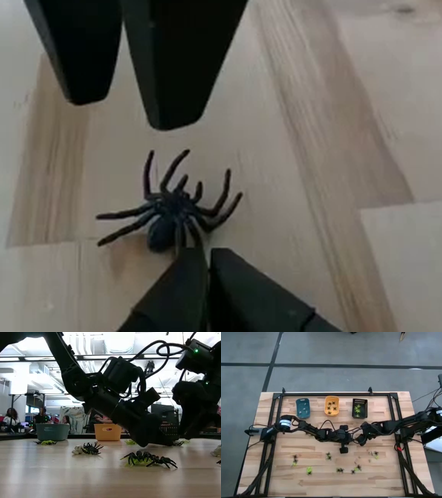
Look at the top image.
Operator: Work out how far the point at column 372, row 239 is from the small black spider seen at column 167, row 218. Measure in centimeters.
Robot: 4.7 cm.
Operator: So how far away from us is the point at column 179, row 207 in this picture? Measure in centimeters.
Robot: 12.0 cm.
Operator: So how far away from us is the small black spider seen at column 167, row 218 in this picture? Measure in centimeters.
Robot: 11.9 cm.
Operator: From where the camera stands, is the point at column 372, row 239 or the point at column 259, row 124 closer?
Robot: The point at column 372, row 239.
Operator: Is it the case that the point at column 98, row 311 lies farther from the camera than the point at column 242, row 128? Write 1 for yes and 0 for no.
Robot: 0
